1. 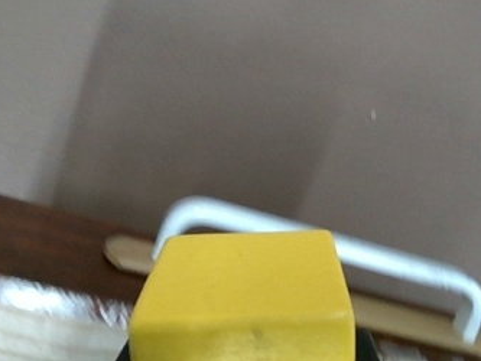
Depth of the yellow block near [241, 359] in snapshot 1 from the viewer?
12.5 cm.

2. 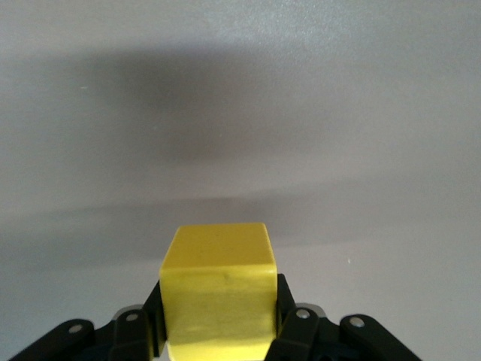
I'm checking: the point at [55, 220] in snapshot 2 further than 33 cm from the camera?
No.

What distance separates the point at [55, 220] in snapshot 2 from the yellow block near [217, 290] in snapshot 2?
Estimated: 15.5 cm.

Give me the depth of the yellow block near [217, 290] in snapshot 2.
About 12.1 cm from the camera.

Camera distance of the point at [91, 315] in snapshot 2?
That's 25.1 cm.

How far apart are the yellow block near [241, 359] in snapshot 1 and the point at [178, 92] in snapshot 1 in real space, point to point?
27.1 cm

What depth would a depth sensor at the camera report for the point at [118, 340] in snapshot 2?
The camera is 9.6 cm from the point at [118, 340] in snapshot 2.

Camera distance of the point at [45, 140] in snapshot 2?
The camera is 18.6 cm from the point at [45, 140] in snapshot 2.

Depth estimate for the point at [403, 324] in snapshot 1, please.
About 27.4 cm from the camera.

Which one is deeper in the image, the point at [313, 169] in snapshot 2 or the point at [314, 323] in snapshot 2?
That's the point at [313, 169] in snapshot 2.

